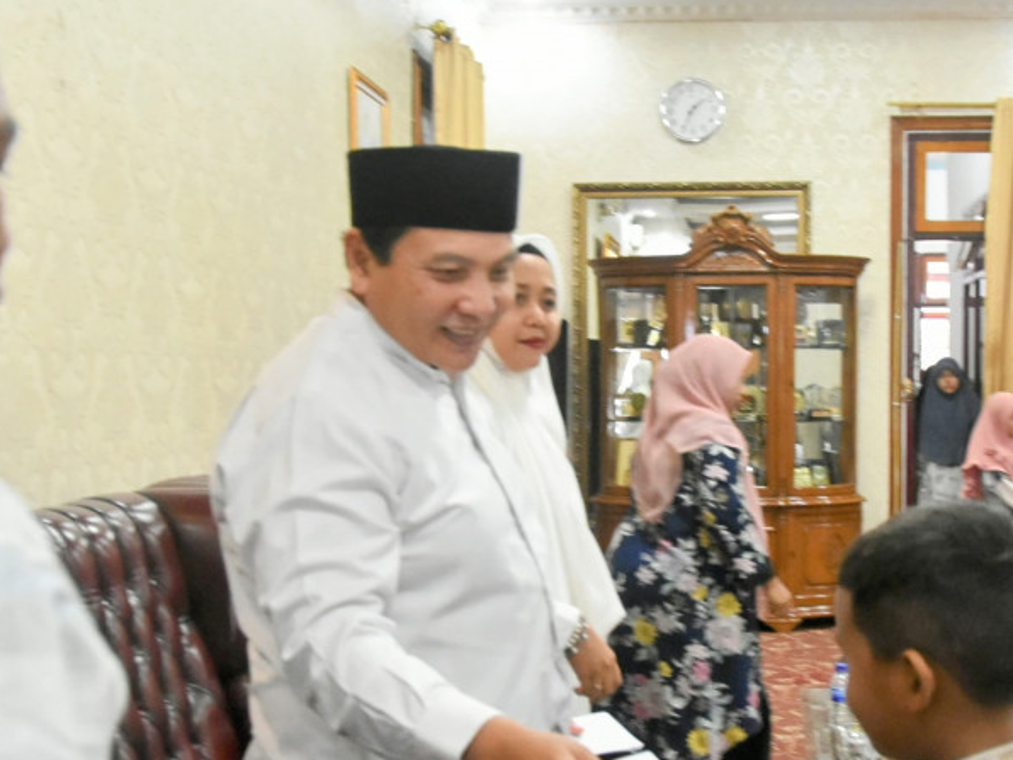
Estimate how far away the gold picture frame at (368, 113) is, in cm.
493.0
